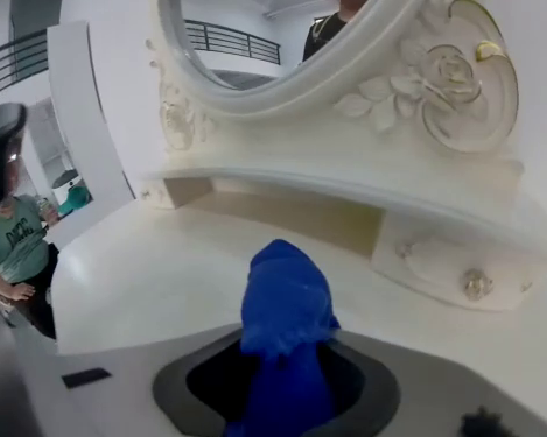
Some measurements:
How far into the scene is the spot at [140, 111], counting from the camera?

around 52.6 cm

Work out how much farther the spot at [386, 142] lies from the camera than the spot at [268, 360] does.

around 12.1 cm

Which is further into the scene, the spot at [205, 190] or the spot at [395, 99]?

the spot at [205, 190]

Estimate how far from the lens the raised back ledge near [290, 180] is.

around 15.2 cm

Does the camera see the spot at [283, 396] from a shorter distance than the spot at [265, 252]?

yes

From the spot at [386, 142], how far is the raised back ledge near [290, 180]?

around 14.1 cm

